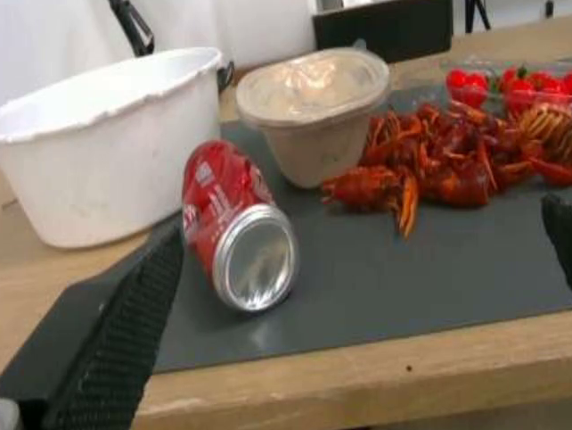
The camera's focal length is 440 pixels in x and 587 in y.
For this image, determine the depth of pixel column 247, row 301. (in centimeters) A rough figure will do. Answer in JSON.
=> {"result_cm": 27}
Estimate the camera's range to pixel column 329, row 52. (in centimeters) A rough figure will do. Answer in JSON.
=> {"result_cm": 51}
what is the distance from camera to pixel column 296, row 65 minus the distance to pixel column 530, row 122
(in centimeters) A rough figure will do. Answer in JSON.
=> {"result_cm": 14}
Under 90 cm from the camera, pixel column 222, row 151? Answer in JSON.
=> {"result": true}
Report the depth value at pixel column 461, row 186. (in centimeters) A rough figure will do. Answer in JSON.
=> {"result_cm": 32}
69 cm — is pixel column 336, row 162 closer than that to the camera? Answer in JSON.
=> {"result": true}
